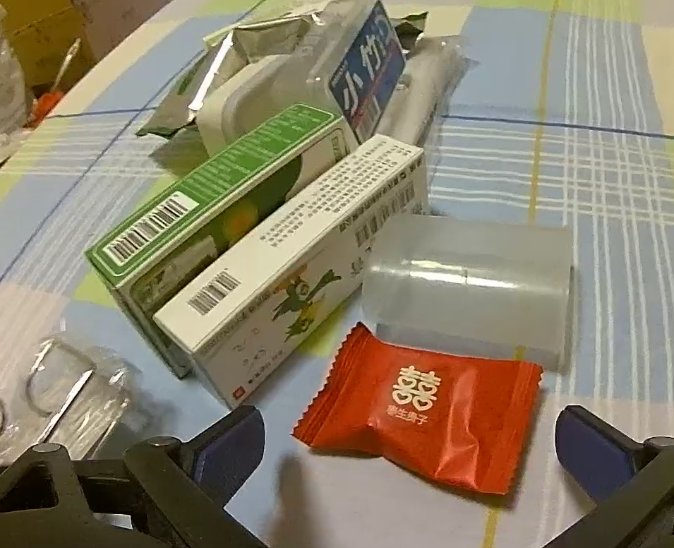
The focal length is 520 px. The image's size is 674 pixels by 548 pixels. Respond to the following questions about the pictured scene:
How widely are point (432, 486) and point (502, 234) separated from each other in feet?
0.33

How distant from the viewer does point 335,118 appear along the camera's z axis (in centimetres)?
21.5

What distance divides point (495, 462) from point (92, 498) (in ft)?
0.39

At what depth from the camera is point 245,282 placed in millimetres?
183

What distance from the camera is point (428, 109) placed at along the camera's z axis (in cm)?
29.2

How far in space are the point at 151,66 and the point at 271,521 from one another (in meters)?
0.41

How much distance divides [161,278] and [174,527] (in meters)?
0.13

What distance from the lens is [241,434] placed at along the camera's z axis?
125 millimetres

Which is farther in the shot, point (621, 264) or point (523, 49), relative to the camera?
point (523, 49)

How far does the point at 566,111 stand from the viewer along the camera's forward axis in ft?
0.94

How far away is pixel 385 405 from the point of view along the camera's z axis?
0.543 ft

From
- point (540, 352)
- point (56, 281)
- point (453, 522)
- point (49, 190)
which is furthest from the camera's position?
point (49, 190)

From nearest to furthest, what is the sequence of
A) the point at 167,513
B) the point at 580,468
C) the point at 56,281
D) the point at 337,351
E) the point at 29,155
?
the point at 167,513 < the point at 580,468 < the point at 337,351 < the point at 56,281 < the point at 29,155

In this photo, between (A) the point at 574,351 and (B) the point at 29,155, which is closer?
(A) the point at 574,351

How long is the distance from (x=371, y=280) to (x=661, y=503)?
0.453 ft

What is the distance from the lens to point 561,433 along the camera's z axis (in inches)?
5.28

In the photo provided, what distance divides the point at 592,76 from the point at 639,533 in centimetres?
32.7

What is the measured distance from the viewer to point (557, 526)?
0.14 m

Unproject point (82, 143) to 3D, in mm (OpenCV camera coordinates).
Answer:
(-200, -101, 369)

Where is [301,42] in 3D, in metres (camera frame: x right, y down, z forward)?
(-0.021, -0.119, 0.253)

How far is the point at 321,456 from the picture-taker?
0.18 metres

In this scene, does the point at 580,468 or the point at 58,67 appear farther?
the point at 58,67

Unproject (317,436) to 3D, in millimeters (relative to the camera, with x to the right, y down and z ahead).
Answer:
(-7, 54, 172)
